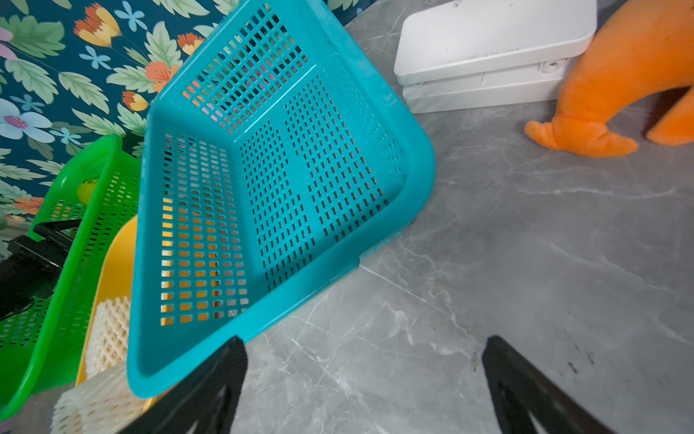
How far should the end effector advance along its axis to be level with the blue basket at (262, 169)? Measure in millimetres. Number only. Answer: 270
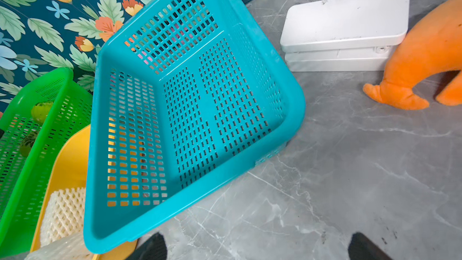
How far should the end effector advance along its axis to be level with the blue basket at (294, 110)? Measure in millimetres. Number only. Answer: 86
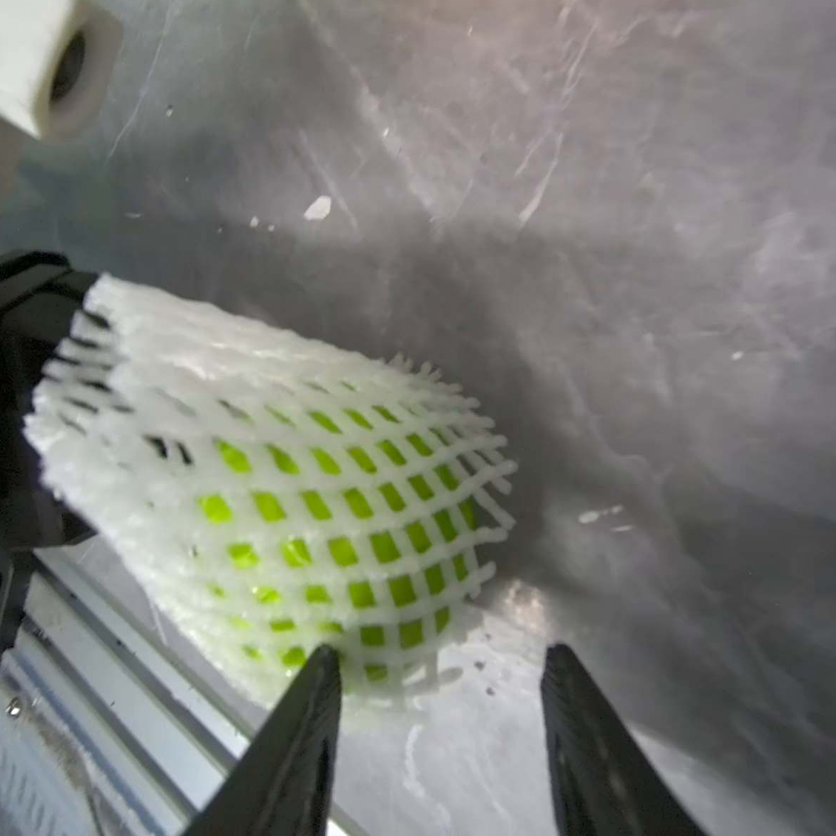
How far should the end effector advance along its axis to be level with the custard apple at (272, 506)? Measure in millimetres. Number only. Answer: 12
